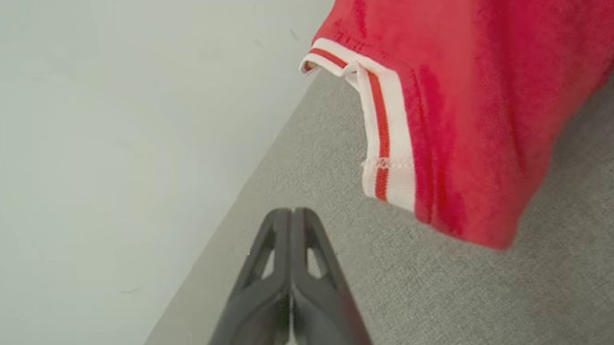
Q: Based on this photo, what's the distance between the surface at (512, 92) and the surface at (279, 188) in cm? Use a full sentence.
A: Going straight from the surface at (512, 92) to the surface at (279, 188) covers 28.3 cm.
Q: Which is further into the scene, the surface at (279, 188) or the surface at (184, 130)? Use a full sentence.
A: Of the surface at (279, 188) and the surface at (184, 130), the one sitting further away is the surface at (184, 130).
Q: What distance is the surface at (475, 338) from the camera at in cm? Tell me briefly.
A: The scene depth at the surface at (475, 338) is 16.9 cm.
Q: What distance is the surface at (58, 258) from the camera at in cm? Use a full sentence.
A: Relative to the camera, the surface at (58, 258) sits at a depth of 74.4 cm.
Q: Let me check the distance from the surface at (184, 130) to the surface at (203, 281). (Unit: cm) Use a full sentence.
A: Between the surface at (184, 130) and the surface at (203, 281), the distance is 24.0 cm.
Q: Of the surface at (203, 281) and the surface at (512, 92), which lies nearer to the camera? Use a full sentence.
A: Of the two, the surface at (203, 281) and the surface at (512, 92), the one nearest the camera is the surface at (512, 92).
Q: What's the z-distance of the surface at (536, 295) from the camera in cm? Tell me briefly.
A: The surface at (536, 295) is at a depth of 15.5 cm.
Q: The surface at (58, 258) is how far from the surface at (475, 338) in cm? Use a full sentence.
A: The segment joining the surface at (475, 338) and the surface at (58, 258) has a length of 75.8 cm.
